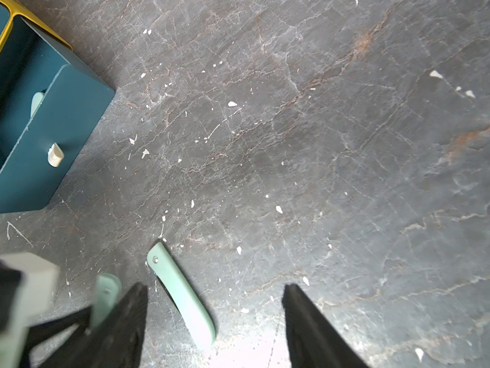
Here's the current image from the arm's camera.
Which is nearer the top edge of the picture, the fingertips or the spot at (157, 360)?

The fingertips.

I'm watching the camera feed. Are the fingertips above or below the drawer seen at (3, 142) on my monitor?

Below.

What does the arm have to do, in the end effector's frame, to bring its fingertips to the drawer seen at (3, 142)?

32.6cm left, 4.5cm down, 26.0cm forward.

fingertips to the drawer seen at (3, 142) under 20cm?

Nope.

